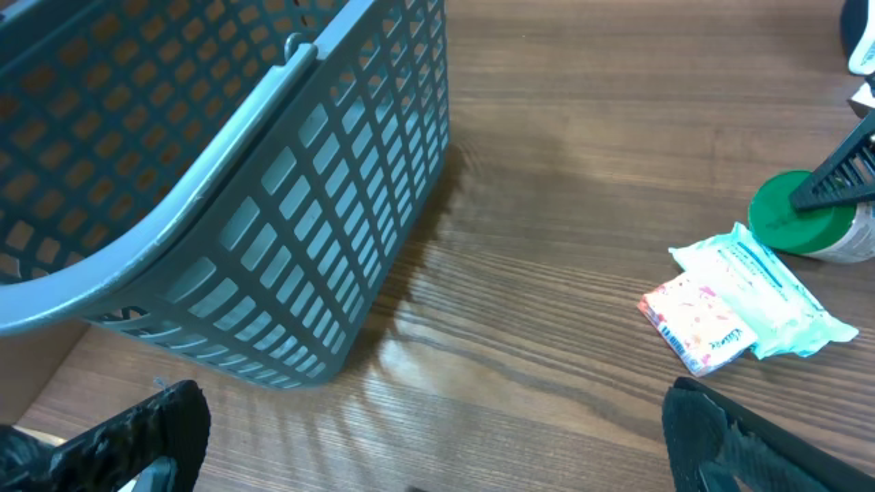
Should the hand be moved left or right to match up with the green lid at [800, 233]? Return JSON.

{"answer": "right"}

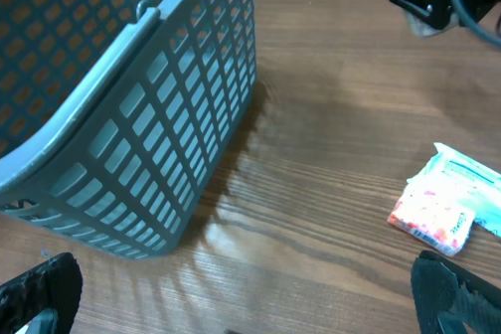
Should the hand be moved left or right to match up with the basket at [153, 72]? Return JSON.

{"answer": "left"}

